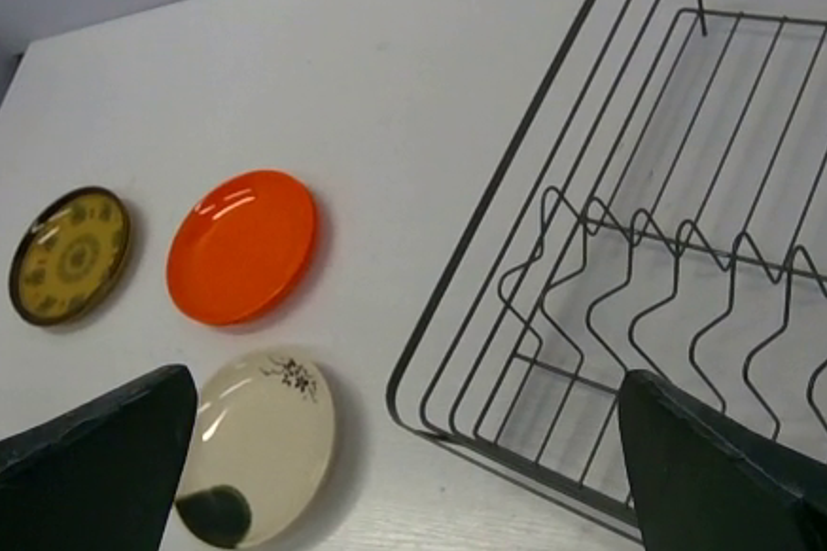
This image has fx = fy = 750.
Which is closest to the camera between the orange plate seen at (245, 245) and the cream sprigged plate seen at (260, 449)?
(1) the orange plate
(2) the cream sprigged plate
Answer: 2
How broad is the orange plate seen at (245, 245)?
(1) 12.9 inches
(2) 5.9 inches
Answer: 2
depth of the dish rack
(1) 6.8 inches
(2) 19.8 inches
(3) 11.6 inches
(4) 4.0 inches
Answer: 2
